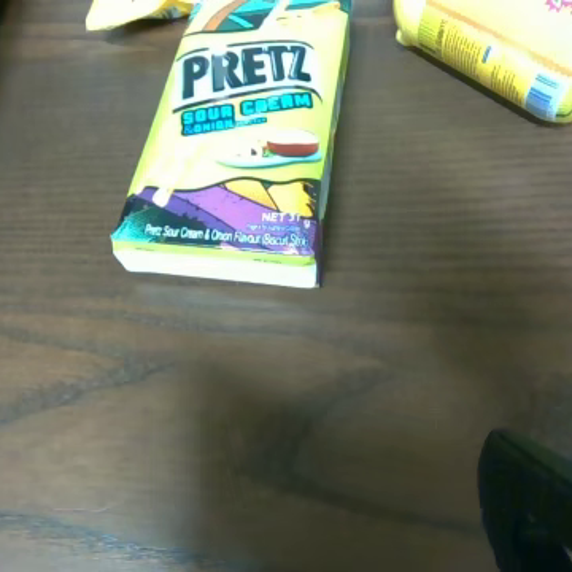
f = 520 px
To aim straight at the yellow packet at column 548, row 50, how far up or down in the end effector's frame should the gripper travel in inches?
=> 2.8 up
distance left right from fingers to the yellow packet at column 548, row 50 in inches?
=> 4.9 right
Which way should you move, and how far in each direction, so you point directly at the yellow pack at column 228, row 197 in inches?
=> 0.1 right, then 0.8 up
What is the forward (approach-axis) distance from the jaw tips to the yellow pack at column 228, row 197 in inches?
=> 4.5
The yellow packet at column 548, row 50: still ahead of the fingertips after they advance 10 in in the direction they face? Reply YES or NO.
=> NO
